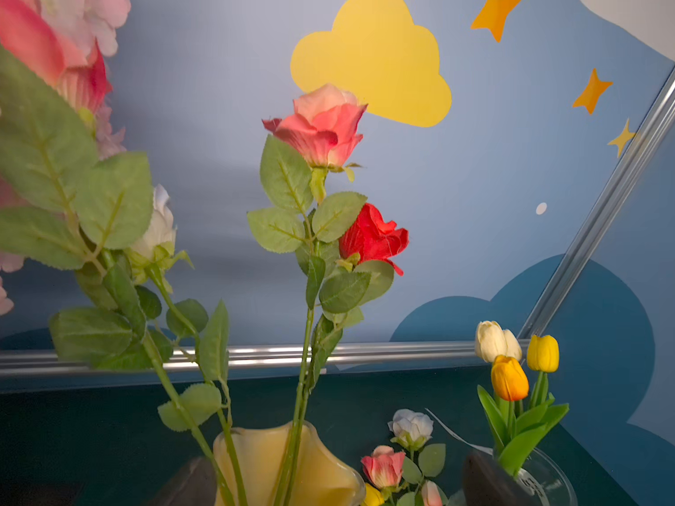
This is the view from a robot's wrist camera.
i need the depth for the yellow tulip seen at (510, 382)
Answer: ~292 millimeters
How far is the yellow tulip seen at (510, 382) displaced sideways from the gripper fingers?
Answer: Right by 167 millimeters
